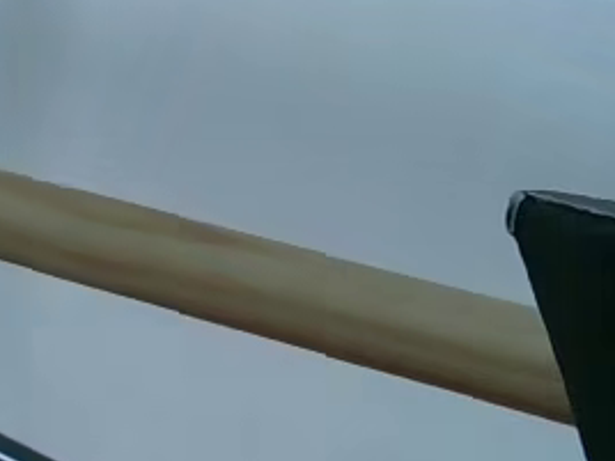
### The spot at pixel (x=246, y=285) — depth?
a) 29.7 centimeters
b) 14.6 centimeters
b)

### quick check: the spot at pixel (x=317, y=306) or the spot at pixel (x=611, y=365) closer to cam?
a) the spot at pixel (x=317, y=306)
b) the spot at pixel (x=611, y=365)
b)

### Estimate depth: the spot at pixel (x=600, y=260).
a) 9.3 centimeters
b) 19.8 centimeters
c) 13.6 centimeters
a)

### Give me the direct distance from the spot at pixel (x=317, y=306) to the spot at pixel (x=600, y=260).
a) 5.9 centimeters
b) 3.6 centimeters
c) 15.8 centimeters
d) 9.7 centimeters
a)

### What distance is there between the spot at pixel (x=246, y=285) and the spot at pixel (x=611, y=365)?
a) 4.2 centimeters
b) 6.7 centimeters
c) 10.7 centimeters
b)

